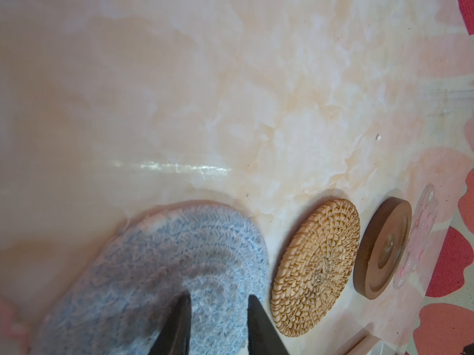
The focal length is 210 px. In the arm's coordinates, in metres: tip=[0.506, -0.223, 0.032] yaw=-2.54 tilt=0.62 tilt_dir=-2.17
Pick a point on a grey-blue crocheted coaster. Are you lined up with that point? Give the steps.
Grey-blue crocheted coaster: pixel (196, 249)
Spot straight below the gripper: (206, 288)
Gap right in the picture ≈ -0.005 m
Gap up in the picture ≈ 0.021 m
Picture right, in the arm's axes = (cos(yaw), sin(yaw)) = (cos(-2.54), sin(-2.54)) = (-0.824, -0.566)
Picture up, in the arm's axes = (-sin(yaw), cos(yaw)) = (0.566, -0.824)
Move = gap right · picture right + gap up · picture up = -0.005 · (-0.824, -0.566) + 0.021 · (0.566, -0.824) = (0.016, -0.014) m
New position = tip + move = (0.506, -0.223) + (0.016, -0.014) = (0.522, -0.237) m
Length of the move = √(0.016² + (-0.014)²) = 0.021 m
Lined up (within 0.02 m)? 0.021 ≥ 0.02, so no
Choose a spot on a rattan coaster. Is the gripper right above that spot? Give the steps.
Rattan coaster: pixel (318, 260)
Spot straight below the gripper: (206, 288)
Gap right in the picture ≈ 0.098 m
Gap up in the picture ≈ -0.021 m (measured parallel to the ground, though from here the point appears above the landing spot)
Picture right, in the arm's axes = (cos(yaw), sin(yaw)) = (cos(-2.54), sin(-2.54)) = (-0.824, -0.566)
Picture up, in the arm's axes = (-sin(yaw), cos(yaw)) = (0.566, -0.824)
Move = gap right · picture right + gap up · picture up = 0.098 · (-0.824, -0.566) + (-0.021) · (0.566, -0.824) = (-0.093, -0.038) m
New position = tip + move = (0.506, -0.223) + (-0.093, -0.038) = (0.413, -0.261) m
Length of the move = √((-0.093)² + (-0.038)²) = 0.100 m
Lined up (within 0.02 m)? 0.100 ≥ 0.02, so no
